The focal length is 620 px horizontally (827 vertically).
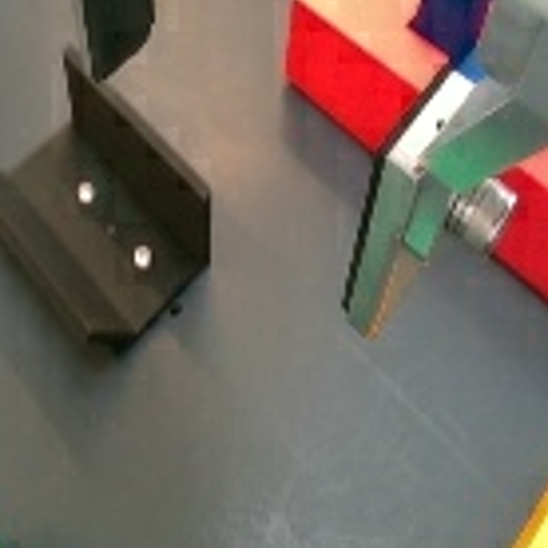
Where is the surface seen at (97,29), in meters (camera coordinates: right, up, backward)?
(-0.048, 0.049, -0.163)

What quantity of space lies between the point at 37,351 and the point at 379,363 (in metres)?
0.18

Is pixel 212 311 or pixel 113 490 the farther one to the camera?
pixel 212 311

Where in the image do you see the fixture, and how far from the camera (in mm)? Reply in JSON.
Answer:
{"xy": [93, 224], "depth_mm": 354}

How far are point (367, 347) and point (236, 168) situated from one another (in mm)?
119

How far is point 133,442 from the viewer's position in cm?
30.5

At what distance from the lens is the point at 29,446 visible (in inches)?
11.74

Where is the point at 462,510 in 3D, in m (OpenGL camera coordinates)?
(0.090, -0.086, -0.311)

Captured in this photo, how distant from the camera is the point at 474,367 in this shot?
347 millimetres

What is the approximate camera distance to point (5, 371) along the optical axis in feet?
1.03

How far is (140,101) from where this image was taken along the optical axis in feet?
1.35

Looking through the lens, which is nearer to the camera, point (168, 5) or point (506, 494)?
point (506, 494)

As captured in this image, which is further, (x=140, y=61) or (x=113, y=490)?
(x=140, y=61)

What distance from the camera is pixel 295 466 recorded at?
310 millimetres

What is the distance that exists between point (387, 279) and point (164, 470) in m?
0.20

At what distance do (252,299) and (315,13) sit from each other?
0.458 ft

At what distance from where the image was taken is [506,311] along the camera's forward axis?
0.36 metres

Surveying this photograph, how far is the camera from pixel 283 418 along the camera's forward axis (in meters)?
0.32
